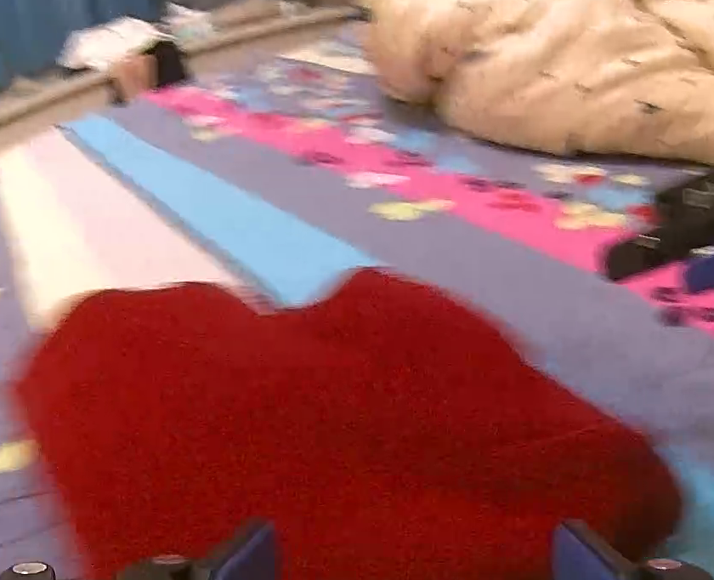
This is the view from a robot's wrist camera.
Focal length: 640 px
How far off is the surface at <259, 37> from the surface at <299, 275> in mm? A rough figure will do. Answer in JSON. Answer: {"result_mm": 1821}
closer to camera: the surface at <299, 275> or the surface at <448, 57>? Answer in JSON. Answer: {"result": "surface at <299, 275>"}
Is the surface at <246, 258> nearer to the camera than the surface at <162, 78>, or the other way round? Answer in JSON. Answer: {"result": "surface at <246, 258>"}
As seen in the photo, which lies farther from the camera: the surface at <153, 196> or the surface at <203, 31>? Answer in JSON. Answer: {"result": "surface at <203, 31>"}
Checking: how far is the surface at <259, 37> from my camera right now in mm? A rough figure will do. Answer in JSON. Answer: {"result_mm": 2132}
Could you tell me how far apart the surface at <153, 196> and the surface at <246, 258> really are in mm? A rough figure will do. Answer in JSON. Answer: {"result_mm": 313}
